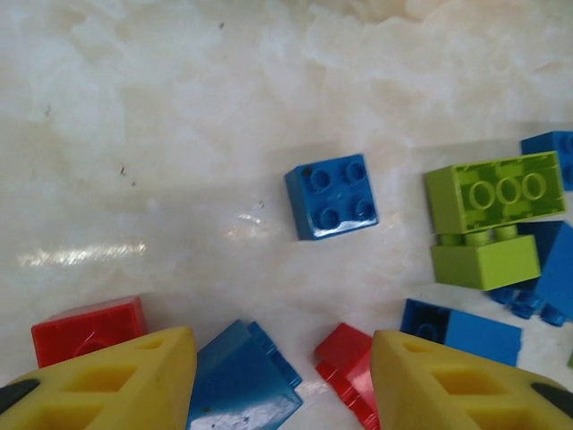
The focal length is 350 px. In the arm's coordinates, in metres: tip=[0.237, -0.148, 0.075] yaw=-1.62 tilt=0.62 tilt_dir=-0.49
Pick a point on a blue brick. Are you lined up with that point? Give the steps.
Blue brick: at (243, 381)
Going straight down, the gripper lands at: (241, 310)
Offset right in the image ≈ -0.005 m
Offset up in the image ≈ -0.019 m
Image right, in the arm's axes = (cos(yaw), sin(yaw)) = (cos(-1.62), sin(-1.62)) = (-0.049, -0.999)
Image up, in the arm's axes = (-sin(yaw), cos(yaw)) = (0.999, -0.049)
Move = offset right × image right + offset up × image up = -0.005 × (-0.049, -0.999) + (-0.019) × (0.999, -0.049) = (-0.019, 0.006) m
Target = tip + move = (0.237, -0.148) + (-0.019, 0.006) = (0.218, -0.142) m
Distance to move = √((-0.019)² + 0.006²) = 0.01992 m
Lined up (within 0.02 m)? 0.01992 < 0.02, so yes
